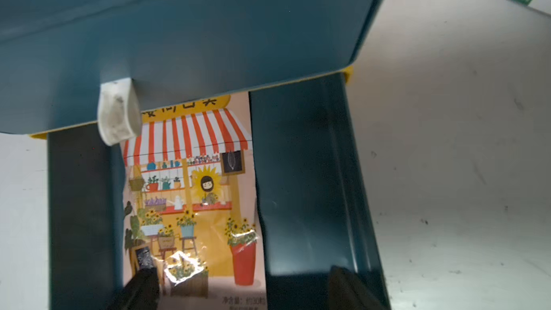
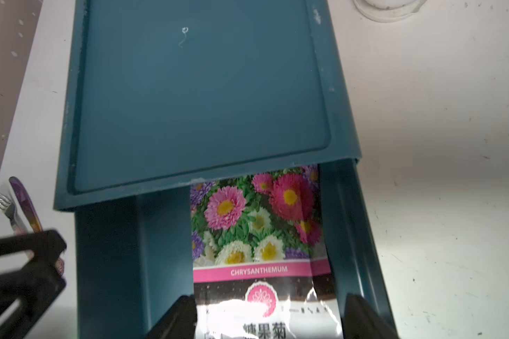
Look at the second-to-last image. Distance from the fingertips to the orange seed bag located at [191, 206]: 11.4 centimeters.
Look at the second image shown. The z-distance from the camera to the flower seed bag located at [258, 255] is 17.7 centimeters.
